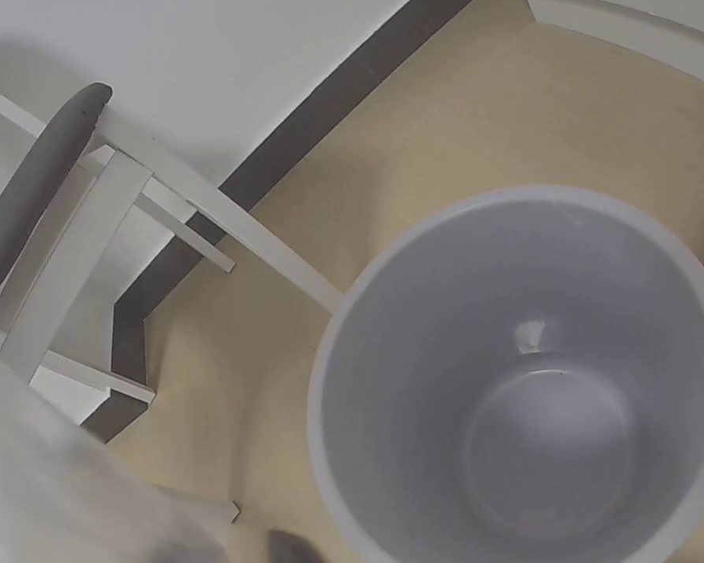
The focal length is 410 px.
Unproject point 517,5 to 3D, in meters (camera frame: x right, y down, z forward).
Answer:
(0.352, -0.534, 0.731)

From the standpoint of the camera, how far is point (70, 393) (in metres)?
0.648

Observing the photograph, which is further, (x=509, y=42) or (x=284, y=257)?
(x=509, y=42)

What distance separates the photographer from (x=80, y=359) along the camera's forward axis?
0.636 m

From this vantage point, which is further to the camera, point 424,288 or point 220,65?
point 220,65

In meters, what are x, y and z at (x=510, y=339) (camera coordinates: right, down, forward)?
(0.145, 0.049, 0.369)

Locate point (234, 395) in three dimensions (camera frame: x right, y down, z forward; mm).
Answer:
(-189, 189, 635)

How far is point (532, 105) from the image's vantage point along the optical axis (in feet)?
1.967

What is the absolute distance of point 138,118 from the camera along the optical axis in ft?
2.233

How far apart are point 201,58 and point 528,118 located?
55.9 centimetres

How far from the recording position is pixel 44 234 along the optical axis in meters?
0.278

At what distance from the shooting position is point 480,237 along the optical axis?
277mm

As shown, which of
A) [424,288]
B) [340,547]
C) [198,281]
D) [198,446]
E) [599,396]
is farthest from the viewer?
[198,281]

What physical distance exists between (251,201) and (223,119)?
20.1 cm

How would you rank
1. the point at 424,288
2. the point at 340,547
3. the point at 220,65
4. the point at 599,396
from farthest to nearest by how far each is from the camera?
the point at 220,65 → the point at 340,547 → the point at 599,396 → the point at 424,288

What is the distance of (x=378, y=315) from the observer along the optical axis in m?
0.292

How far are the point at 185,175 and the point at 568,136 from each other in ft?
1.634

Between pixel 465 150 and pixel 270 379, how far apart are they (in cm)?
46.4

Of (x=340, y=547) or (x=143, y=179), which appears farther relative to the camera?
(x=340, y=547)

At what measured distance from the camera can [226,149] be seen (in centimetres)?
79.9

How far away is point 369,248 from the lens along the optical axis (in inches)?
25.27

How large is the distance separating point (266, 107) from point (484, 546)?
79.5cm

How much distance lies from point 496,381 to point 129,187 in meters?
0.399
